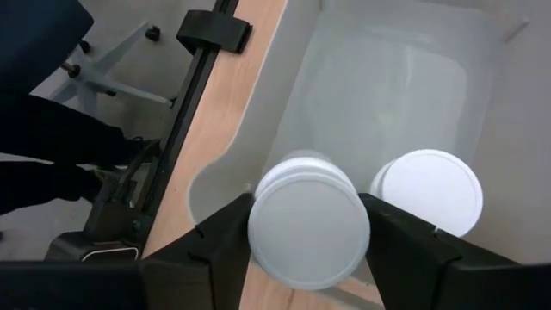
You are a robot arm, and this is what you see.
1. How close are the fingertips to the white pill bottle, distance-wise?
The gap is 2.7 cm.
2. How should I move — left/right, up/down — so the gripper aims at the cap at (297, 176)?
That's 0.4 cm to the left and 2.2 cm up.
